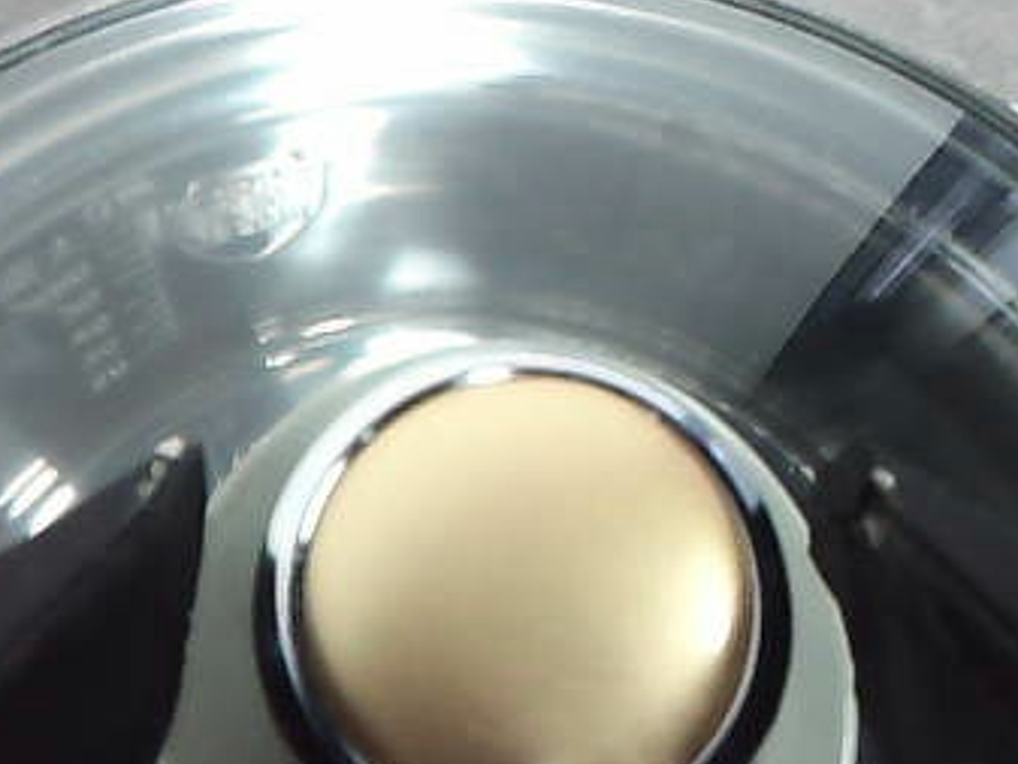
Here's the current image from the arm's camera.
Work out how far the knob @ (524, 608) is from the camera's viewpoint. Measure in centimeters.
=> The camera is 11.5 centimeters from the knob @ (524, 608).
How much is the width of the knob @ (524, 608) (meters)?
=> Something like 0.037 meters.
